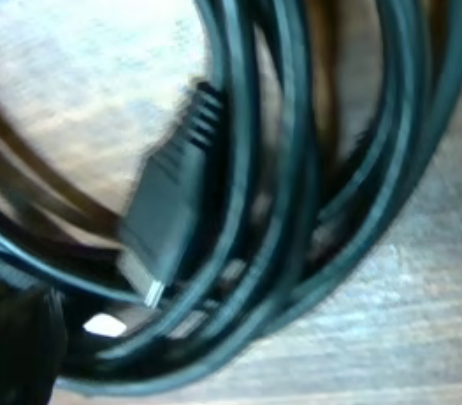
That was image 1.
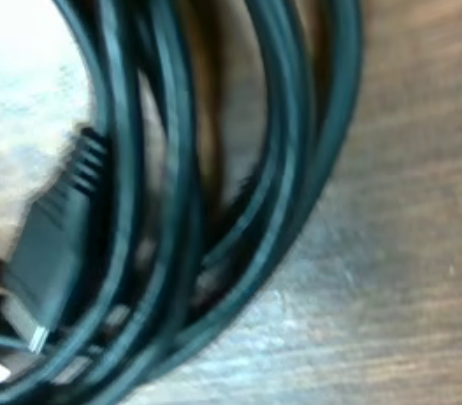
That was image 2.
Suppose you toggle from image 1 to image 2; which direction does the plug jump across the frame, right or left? left
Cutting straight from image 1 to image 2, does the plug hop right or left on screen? left
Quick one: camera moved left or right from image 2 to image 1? left
